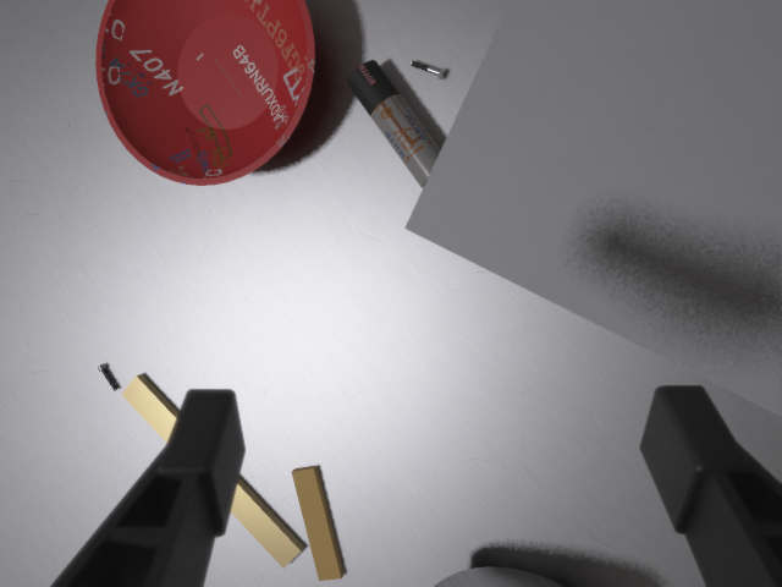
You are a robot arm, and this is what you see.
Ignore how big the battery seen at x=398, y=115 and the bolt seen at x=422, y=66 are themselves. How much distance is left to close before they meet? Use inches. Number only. 0.5
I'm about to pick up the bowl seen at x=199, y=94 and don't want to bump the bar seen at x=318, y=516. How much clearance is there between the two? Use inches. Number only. 6.4
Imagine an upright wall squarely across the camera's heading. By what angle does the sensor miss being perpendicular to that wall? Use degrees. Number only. 17
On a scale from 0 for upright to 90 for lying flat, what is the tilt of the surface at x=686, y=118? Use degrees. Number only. 90
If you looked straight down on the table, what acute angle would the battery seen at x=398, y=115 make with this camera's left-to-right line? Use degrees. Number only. 53
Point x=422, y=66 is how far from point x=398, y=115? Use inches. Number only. 1.2
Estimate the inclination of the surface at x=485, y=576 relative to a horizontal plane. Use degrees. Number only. 90
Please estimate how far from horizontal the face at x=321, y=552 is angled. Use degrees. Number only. 0
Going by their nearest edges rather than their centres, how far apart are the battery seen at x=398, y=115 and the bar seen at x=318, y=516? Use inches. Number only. 6.5
